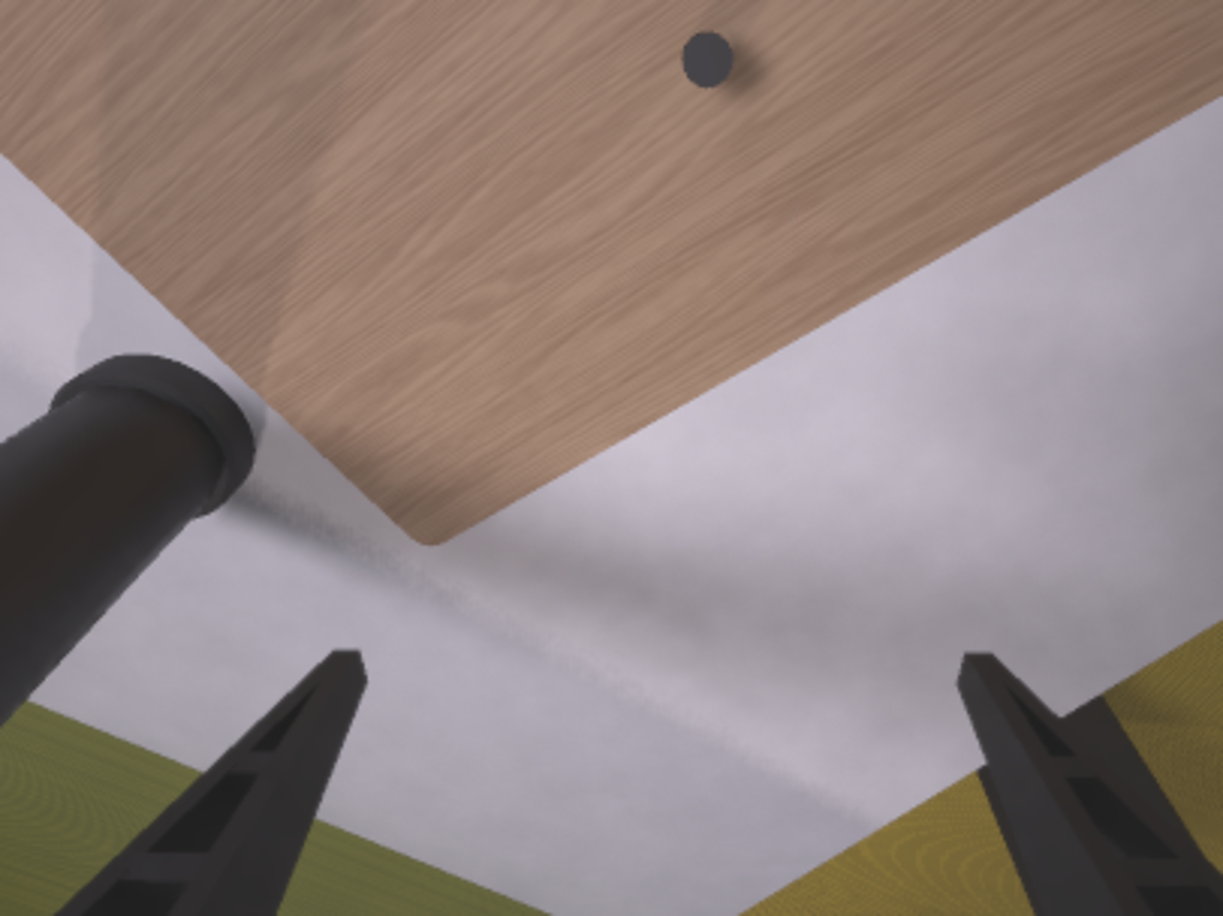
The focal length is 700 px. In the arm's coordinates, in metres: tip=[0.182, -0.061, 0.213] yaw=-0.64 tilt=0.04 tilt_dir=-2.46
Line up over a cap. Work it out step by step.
Cap: at (706, 58)
Where the gripper would land: (668, 218)
Gap right in the image ~ 0.013 m
Gap up in the image ~ 0.065 m
Image right, in the arm's axes = (cos(yaw), sin(yaw)) = (cos(-0.64), sin(-0.64)) = (0.802, -0.597)
Image up, in the arm's axes = (-sin(yaw), cos(yaw)) = (0.597, 0.802)
Move = gap right * image right + gap up * image up = 0.013 * (0.802, -0.597) + 0.065 * (0.597, 0.802) = (0.049, 0.044) m
Target = tip + move = (0.182, -0.061) + (0.049, 0.044) = (0.231, -0.017) m
Distance to move = sqrt(0.049**2 + 0.044**2) = 0.066 m
Lined up before the move (within 0.02 m)? 0.066 >= 0.02, so no
